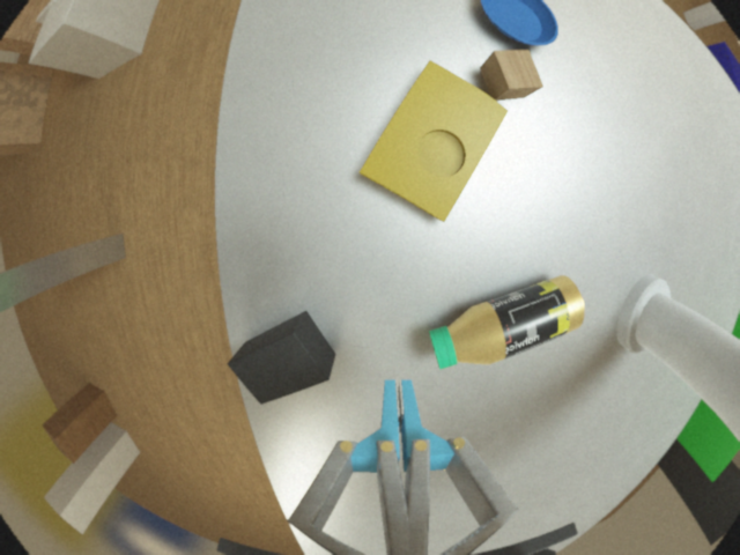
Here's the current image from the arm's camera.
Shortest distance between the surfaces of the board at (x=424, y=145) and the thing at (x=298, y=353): 11.0cm
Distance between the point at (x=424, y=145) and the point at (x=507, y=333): 13.6cm
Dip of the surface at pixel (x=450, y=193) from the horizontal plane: 0°
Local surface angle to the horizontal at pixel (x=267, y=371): 0°
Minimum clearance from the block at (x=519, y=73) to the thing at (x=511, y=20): 1.8cm
